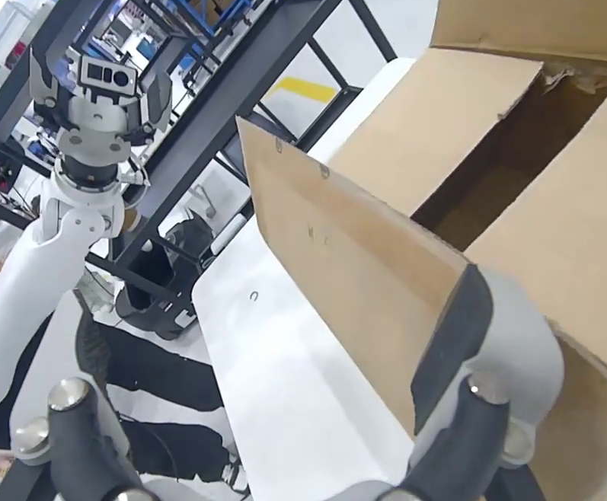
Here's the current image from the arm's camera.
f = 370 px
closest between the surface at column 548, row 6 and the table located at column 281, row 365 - the surface at column 548, row 6
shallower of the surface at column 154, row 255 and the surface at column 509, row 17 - the surface at column 509, row 17
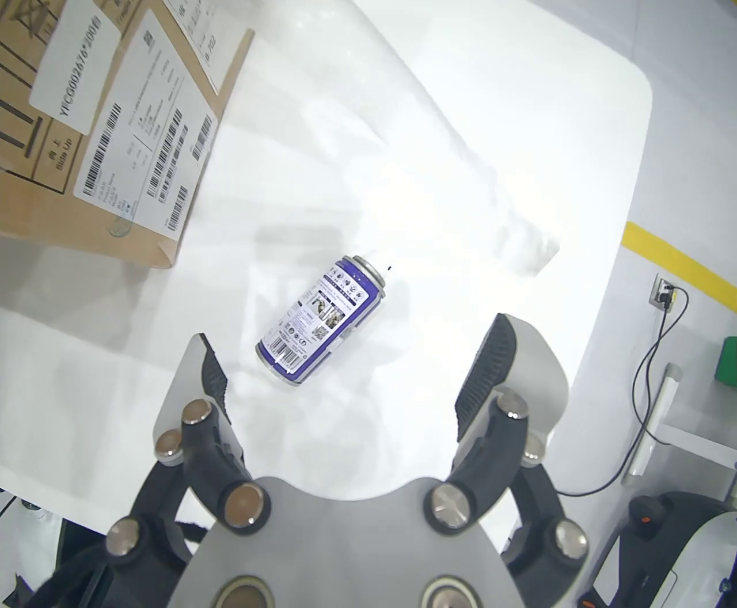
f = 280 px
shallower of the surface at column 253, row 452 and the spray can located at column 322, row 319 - the spray can located at column 322, row 319
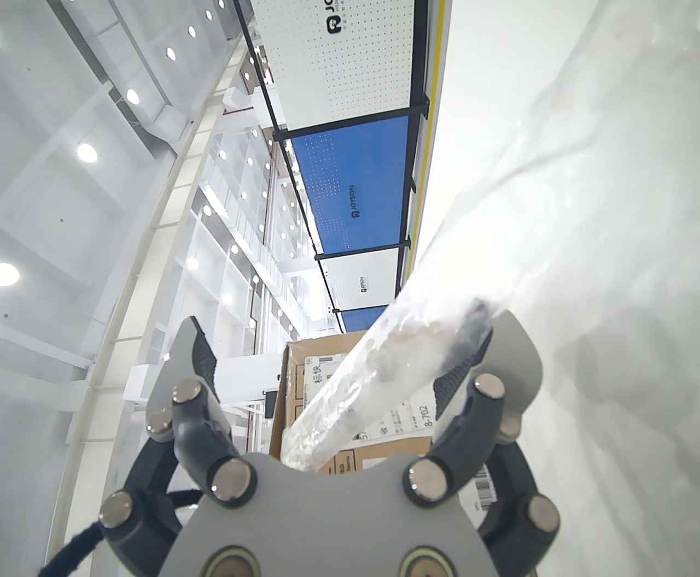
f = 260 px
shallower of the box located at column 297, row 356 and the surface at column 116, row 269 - the box located at column 297, row 356
